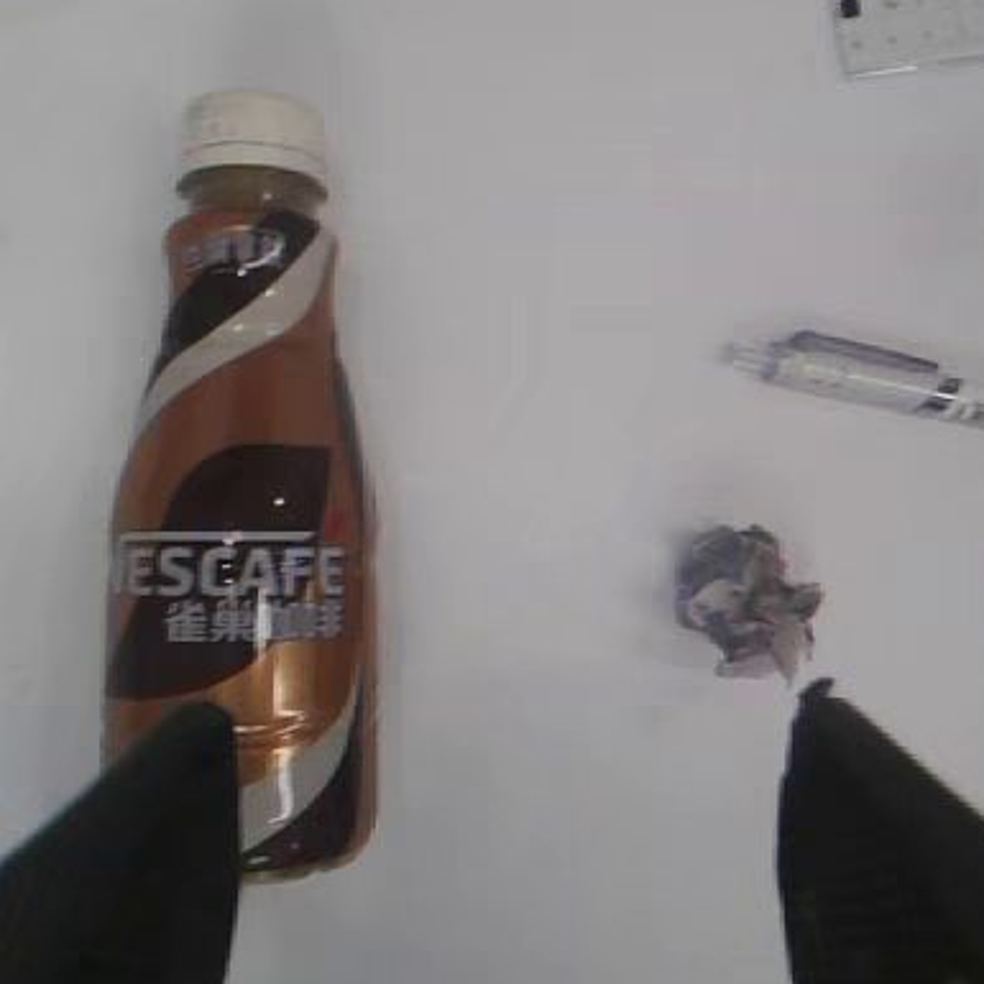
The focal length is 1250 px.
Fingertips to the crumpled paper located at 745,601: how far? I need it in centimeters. 19.4
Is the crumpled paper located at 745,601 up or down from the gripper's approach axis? down
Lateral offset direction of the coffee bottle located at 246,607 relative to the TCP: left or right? left
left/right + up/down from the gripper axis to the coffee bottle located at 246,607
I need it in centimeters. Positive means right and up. (-5.1, -4.3)
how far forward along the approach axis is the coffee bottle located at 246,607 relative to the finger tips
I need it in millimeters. 120
